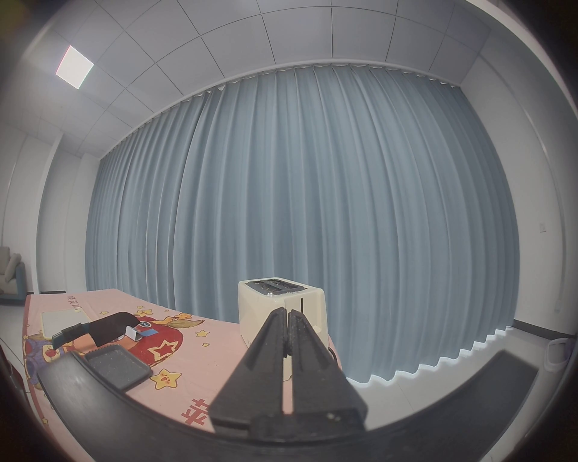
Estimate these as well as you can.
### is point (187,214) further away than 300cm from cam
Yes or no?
No

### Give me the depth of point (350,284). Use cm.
Looks like 89.2cm.

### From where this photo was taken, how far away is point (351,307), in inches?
It's about 34.6in away.

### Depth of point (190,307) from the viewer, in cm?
Around 102.1cm.

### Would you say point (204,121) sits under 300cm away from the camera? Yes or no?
Yes

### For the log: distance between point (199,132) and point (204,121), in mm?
My estimate is 141mm.

